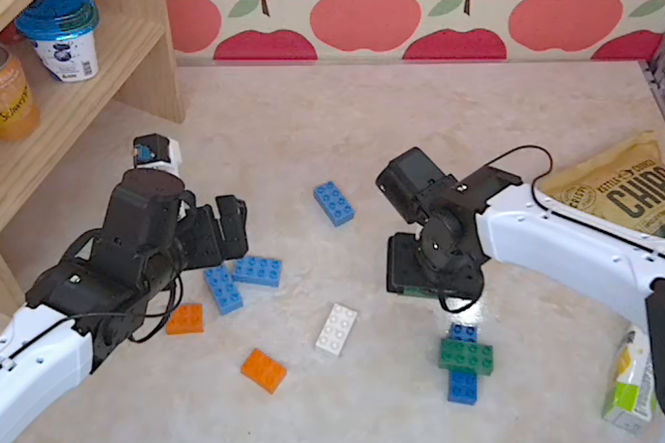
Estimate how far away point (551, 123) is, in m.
1.158
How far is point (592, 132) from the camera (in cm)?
114.6
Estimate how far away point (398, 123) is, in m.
1.165
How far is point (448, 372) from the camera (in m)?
0.879
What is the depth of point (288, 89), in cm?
119.5
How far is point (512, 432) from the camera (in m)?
0.849
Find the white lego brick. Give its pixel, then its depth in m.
(334, 337), 0.911 m
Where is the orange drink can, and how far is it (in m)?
(3, 95), 0.799 m
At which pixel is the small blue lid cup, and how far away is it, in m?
(60, 21), 0.849 m
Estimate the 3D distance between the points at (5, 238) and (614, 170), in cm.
81.5
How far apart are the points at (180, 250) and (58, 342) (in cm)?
18.7
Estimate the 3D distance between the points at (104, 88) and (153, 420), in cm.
41.6
